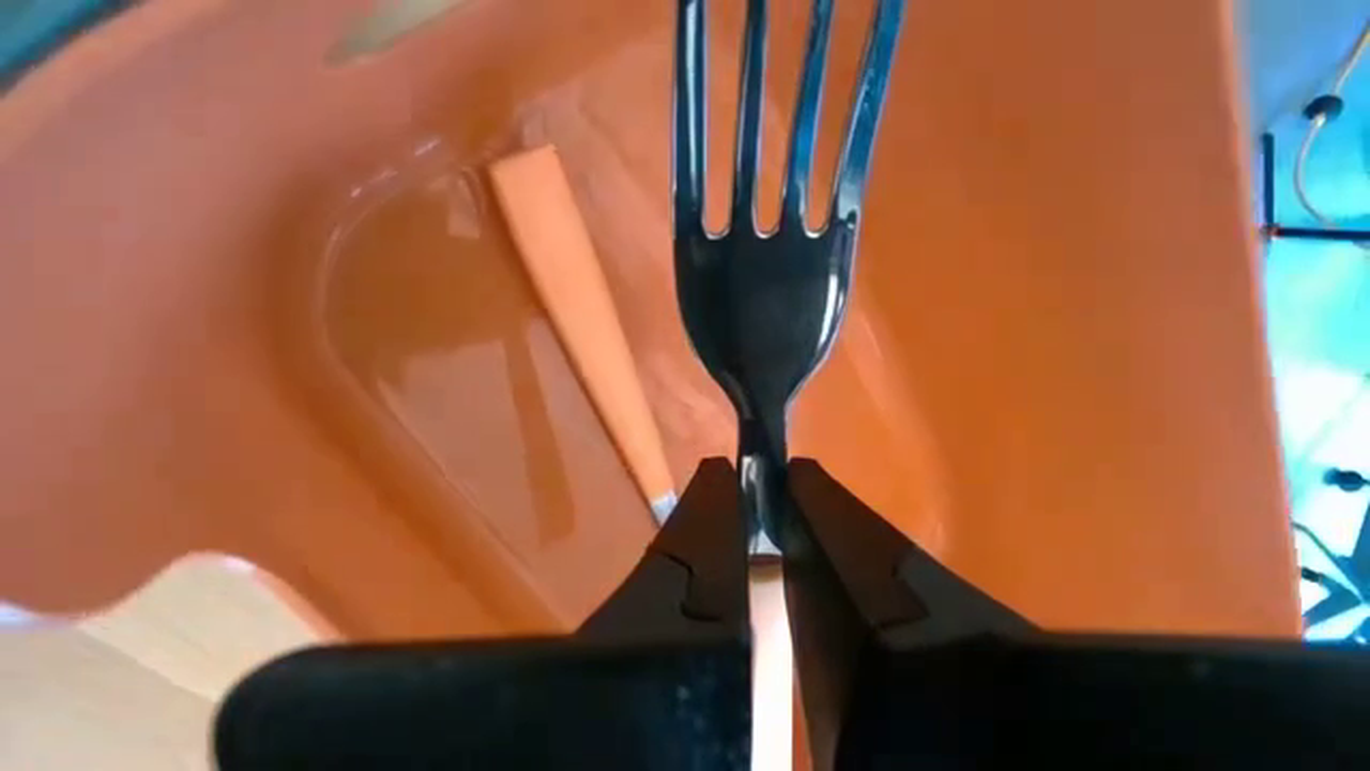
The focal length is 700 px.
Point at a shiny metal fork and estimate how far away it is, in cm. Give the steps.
Location: (763, 281)
Opposite edges: (674, 240), (851, 274)
Size in pixels = sqrt((851 - 674)^2 + (274 - 240)^2) = 180 px
Actual size: about 2.7 cm
Distance from the camera = focal length * actual size / size in pixels = 700 * 2.7 / 180 = 10.5 cm
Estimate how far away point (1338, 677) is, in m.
0.036
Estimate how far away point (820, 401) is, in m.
0.237
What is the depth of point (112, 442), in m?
0.164
